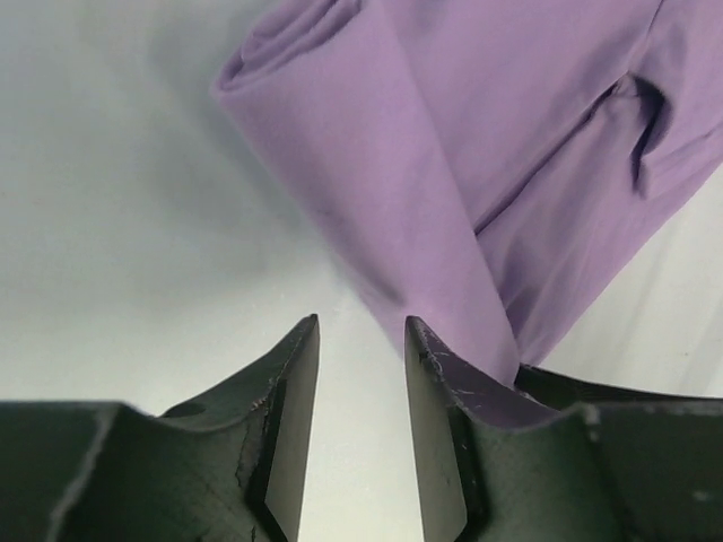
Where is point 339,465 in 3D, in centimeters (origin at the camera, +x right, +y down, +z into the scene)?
(-1.3, 9.7, 22.3)

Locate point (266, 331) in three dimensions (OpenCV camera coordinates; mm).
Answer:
(-39, 22, 175)

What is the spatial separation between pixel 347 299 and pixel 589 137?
145mm

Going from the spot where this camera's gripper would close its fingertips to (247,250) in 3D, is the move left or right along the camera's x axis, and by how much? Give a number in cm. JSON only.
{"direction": "left", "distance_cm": 4.1}

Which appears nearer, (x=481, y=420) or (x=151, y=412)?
(x=481, y=420)

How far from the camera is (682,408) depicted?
3.5 centimetres

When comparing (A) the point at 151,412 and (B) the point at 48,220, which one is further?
(A) the point at 151,412

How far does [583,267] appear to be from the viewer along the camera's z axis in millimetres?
257

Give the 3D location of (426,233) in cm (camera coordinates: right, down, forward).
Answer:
(2.5, -1.7, 18.4)

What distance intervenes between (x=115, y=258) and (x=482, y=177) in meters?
0.148

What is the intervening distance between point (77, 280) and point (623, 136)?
25.0 centimetres

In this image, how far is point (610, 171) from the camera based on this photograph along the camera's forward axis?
23.1cm

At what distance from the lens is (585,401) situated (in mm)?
216

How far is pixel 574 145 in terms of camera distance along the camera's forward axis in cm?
21.4

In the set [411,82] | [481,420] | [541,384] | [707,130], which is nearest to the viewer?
[481,420]

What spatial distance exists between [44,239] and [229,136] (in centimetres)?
6.3

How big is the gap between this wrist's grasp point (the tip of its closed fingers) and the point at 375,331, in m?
0.056

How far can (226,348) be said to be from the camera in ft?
0.553

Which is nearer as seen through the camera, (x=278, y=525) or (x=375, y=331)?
(x=278, y=525)

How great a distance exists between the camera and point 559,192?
0.221m

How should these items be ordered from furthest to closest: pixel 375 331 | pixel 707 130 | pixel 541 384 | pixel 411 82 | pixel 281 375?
pixel 707 130, pixel 541 384, pixel 375 331, pixel 411 82, pixel 281 375

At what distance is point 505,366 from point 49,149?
0.227 meters

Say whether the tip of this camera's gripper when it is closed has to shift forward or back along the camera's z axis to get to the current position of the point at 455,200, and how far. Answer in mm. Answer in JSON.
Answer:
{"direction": "forward", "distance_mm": 37}

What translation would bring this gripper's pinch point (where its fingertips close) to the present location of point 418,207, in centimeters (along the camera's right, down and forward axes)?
(2.3, -4.5, 2.8)

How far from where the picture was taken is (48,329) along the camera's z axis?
13.6 cm

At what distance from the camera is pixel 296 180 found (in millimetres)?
153

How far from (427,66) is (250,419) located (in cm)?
14.6
